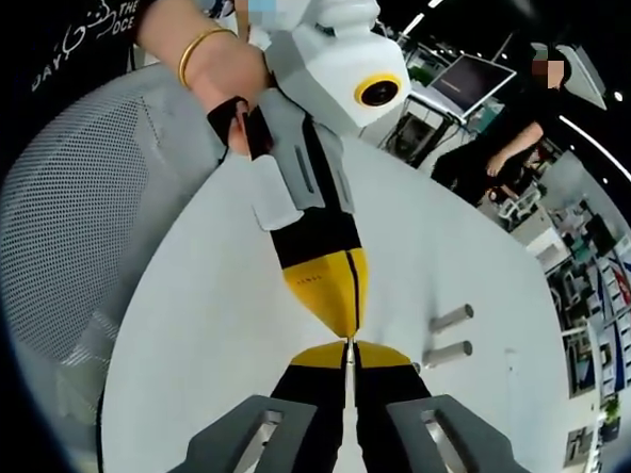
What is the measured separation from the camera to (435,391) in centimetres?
20.0

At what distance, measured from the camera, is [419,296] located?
0.926 ft

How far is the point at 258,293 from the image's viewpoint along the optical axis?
0.706 ft

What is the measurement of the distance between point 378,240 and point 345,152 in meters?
0.213

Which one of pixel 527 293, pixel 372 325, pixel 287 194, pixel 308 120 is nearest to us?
pixel 287 194

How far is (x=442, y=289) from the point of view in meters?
0.307

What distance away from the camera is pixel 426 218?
15.85 inches

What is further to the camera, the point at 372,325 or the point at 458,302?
the point at 458,302

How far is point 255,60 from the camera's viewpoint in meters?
0.097

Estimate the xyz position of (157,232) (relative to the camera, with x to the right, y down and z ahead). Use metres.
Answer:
(-0.197, -0.006, 0.229)

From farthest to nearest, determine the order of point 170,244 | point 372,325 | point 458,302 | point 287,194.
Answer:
point 458,302 > point 372,325 > point 170,244 > point 287,194

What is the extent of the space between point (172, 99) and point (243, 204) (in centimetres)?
17.2

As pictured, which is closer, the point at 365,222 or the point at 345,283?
the point at 345,283

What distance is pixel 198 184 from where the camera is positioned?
0.278 m

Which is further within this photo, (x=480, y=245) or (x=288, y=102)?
(x=480, y=245)

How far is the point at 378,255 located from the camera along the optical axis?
0.301 meters

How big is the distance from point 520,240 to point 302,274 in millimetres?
3659

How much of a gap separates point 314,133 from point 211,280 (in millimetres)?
166

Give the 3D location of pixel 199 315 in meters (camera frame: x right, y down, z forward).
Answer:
(-0.109, 0.072, 0.181)

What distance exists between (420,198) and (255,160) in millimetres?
434

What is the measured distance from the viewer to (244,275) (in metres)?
0.221

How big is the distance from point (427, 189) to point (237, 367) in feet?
1.698

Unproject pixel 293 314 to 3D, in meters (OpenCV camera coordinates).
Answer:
(-0.023, 0.078, 0.215)
